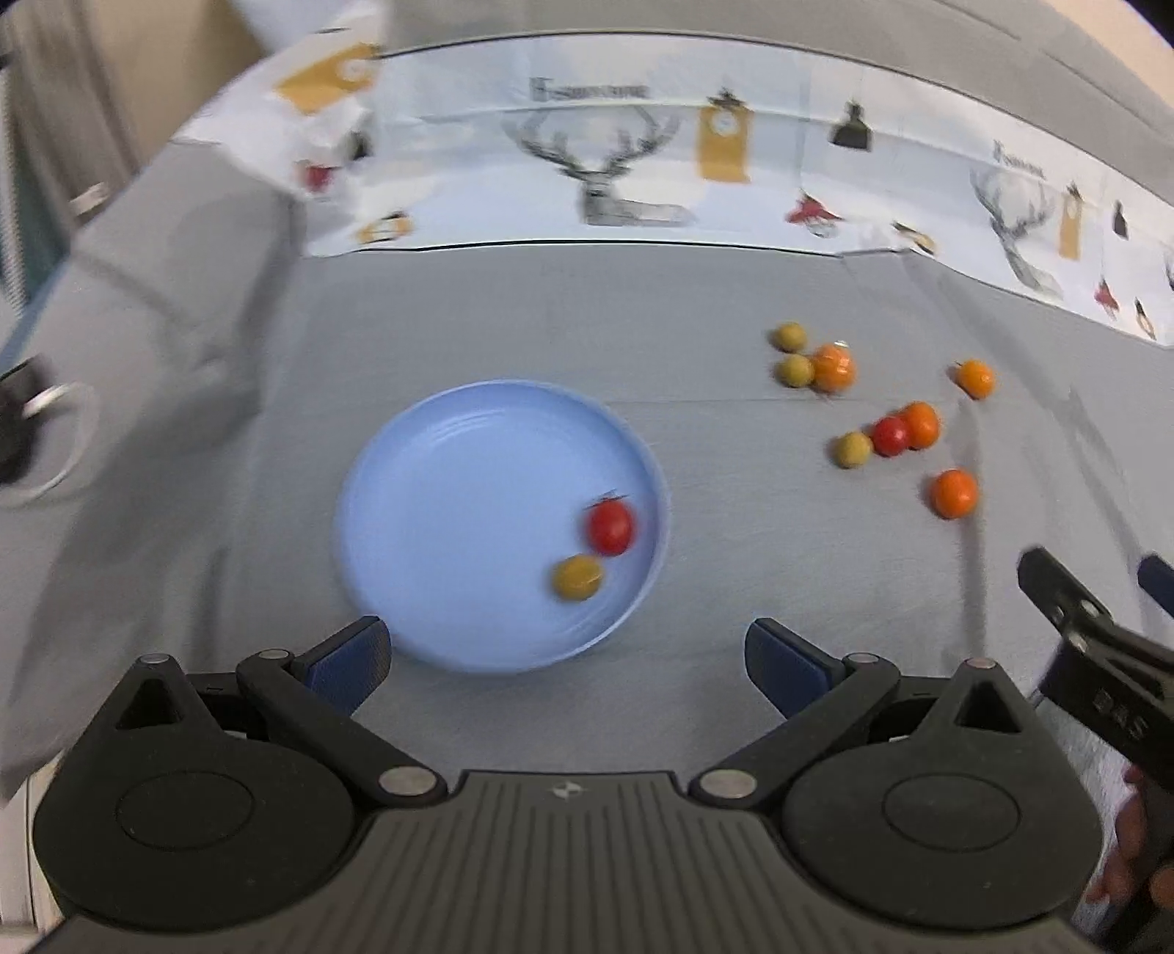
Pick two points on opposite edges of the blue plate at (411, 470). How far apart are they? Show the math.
Physical span ~ 19.7 cm
Edges: (337, 527), (667, 527)
Apparent span = 667 - 337 = 330 px
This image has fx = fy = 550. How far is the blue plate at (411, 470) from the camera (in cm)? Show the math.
Depth = focal length * physical span / apparent span = 550 * 19.7 / 330 = 32.8 cm
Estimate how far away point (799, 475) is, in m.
0.365
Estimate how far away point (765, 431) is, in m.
0.385
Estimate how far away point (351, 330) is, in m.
0.429
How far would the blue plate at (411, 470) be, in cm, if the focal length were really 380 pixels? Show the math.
Depth = focal length * physical span / apparent span = 380 * 19.7 / 330 = 22.7 cm
